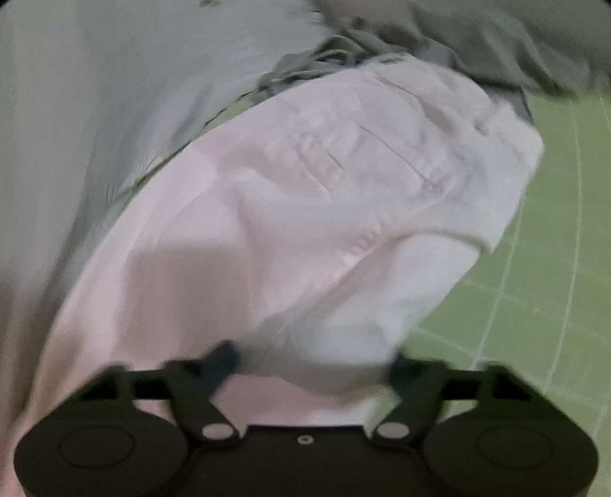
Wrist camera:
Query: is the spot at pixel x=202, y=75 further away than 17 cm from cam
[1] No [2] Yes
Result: 2
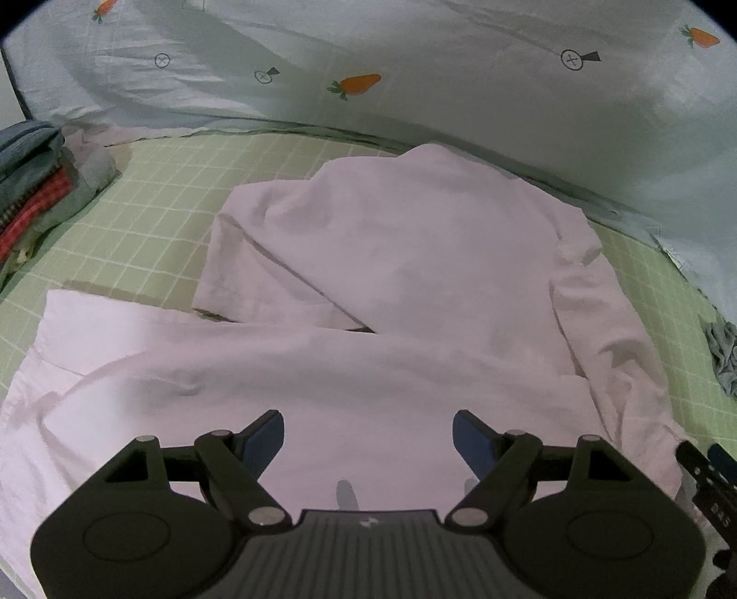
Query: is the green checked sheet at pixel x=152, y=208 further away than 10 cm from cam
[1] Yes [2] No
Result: 1
